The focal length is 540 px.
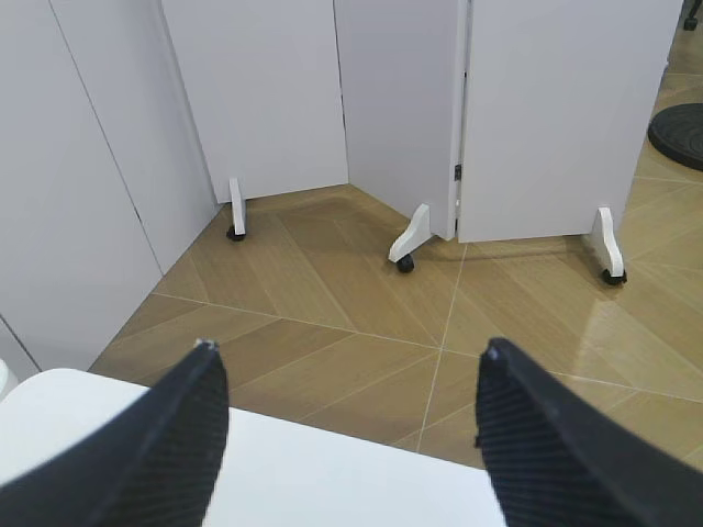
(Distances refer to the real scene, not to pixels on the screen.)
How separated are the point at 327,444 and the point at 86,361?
1.063m

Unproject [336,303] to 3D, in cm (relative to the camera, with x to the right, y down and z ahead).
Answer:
(-4.3, 15.0, 131.7)

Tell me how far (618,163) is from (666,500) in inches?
52.36

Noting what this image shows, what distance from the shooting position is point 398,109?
1278 mm

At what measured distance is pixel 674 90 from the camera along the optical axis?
2239 mm

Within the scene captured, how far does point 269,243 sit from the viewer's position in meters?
1.524

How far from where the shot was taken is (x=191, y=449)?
0.096 m

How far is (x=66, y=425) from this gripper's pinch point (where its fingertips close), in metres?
0.285

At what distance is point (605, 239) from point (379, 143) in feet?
1.975

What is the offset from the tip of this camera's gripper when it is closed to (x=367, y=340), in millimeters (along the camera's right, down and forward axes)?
(31, 198, 1098)

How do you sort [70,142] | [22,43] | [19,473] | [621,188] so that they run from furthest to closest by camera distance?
1. [621,188]
2. [70,142]
3. [22,43]
4. [19,473]

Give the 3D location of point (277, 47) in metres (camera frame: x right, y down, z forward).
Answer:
(-0.187, -0.475, 1.321)

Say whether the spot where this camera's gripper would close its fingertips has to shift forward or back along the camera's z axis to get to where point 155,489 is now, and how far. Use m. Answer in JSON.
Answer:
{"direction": "back", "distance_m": 0.041}

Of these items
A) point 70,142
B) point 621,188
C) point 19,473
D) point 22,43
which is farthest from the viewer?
point 621,188

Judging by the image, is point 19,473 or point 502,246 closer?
point 19,473

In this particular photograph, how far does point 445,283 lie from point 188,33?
0.863 m

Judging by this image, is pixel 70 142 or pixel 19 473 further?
pixel 70 142

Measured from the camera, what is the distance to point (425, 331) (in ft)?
4.023

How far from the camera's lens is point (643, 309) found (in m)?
1.233

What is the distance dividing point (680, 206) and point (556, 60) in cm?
72.6

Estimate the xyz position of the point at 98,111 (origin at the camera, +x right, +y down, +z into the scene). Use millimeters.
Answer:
(-532, -272, 1130)

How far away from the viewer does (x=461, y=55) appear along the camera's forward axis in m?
1.074

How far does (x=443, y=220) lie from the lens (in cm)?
135.6

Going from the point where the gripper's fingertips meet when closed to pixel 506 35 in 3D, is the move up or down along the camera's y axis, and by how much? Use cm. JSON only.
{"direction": "up", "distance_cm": 42.3}

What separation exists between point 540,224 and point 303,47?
73.4 cm

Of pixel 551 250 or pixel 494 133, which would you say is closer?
pixel 494 133

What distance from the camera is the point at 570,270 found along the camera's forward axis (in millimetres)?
1348
